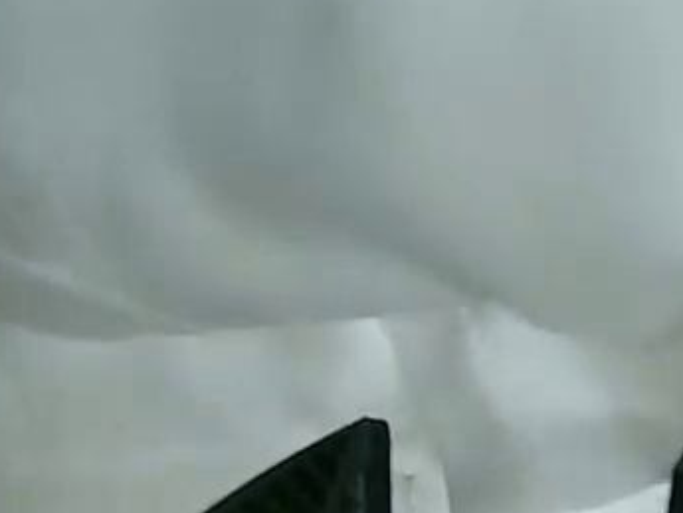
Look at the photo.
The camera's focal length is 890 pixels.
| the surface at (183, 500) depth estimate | 6 in |
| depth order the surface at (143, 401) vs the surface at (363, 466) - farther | The surface at (143, 401) |
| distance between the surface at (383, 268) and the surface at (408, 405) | 1 in |
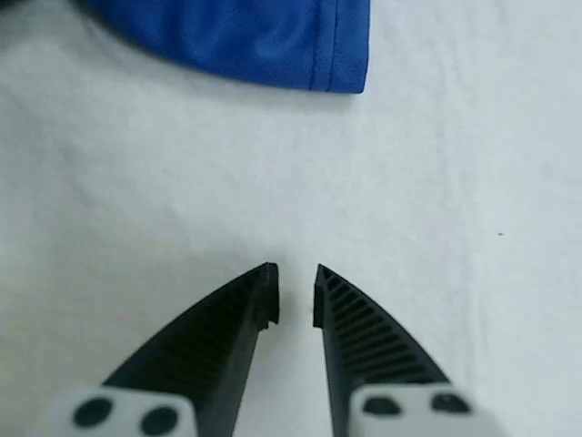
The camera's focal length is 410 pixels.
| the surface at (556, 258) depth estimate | 6 in |
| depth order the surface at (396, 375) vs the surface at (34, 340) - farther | The surface at (34, 340) |
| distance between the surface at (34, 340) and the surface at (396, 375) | 5 in |
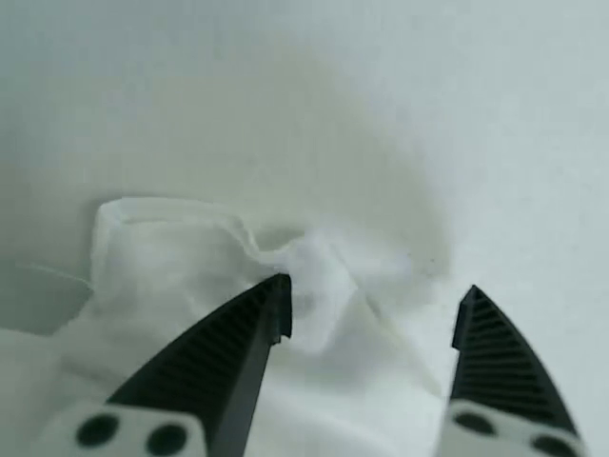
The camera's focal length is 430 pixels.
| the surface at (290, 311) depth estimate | 5 in |
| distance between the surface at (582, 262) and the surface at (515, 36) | 3 in |
